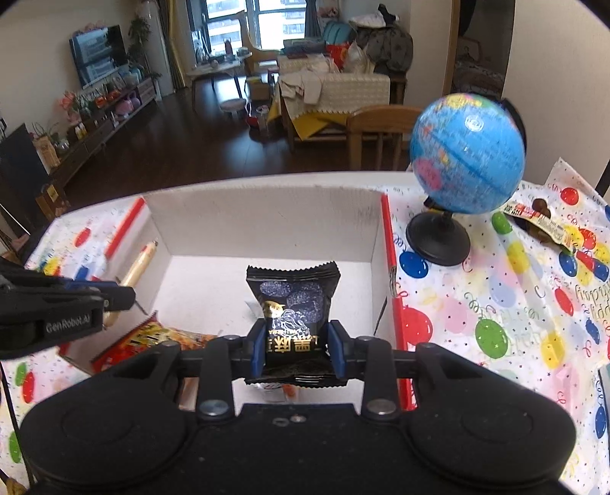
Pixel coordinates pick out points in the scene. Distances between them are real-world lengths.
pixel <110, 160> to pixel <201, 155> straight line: 1.15 m
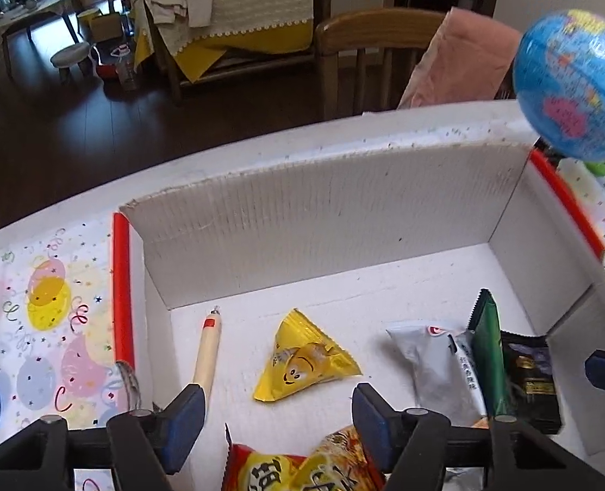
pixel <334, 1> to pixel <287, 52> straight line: 0.37 m
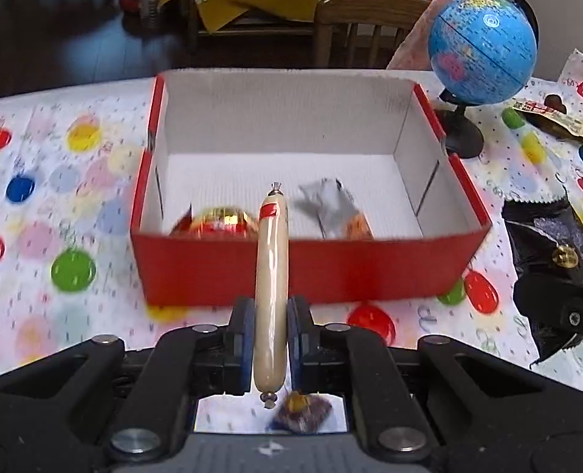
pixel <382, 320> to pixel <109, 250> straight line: 0.27 m
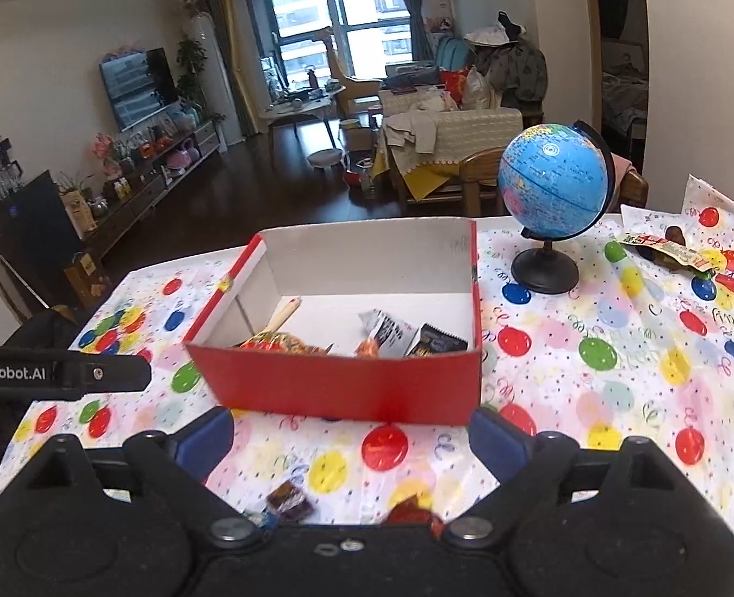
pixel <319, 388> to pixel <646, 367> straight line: 0.36 m
